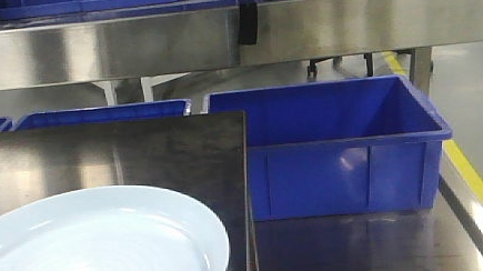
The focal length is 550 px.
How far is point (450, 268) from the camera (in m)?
0.96
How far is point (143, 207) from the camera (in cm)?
38.9
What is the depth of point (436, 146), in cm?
104.5
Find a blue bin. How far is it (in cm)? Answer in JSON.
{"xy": [349, 146], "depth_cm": 105.5}
